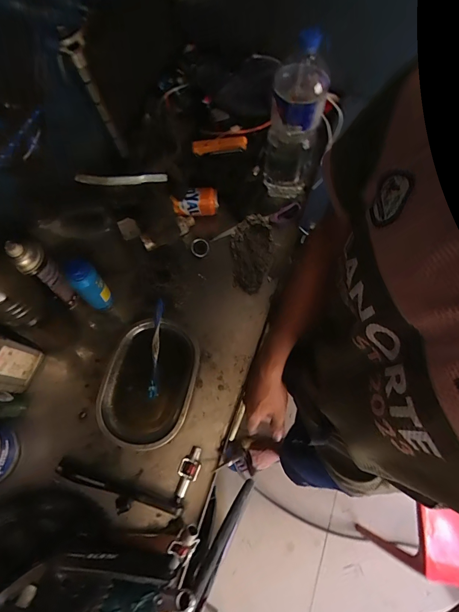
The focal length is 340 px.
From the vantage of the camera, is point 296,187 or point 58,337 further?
point 296,187

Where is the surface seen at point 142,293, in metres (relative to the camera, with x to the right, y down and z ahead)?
(-0.170, -0.024, 0.668)

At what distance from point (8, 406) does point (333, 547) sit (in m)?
1.25

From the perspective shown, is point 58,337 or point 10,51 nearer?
point 10,51

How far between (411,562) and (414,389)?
946 mm

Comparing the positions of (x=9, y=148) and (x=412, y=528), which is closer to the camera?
(x=9, y=148)

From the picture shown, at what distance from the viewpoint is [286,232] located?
722 mm

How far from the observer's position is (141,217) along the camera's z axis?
2.218 feet

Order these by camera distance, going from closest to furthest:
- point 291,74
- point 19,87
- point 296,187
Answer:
point 19,87
point 291,74
point 296,187

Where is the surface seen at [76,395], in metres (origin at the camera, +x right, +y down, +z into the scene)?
(-0.274, 0.161, 0.611)

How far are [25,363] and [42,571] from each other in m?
0.30

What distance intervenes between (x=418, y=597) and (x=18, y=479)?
133.5cm

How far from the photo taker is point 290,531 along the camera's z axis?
50.41 inches

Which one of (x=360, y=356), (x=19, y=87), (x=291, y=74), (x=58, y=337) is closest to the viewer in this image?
(x=360, y=356)

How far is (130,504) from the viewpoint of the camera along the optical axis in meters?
0.54

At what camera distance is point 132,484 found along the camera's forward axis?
0.56 meters

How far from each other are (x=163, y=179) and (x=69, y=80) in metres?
0.21

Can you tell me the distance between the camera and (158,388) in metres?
0.61

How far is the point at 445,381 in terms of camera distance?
0.23m

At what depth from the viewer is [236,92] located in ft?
2.37

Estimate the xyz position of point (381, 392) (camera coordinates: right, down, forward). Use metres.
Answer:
(0.139, 0.079, 0.313)

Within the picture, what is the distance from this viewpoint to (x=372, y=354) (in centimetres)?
33.7

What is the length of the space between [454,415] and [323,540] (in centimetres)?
132.1
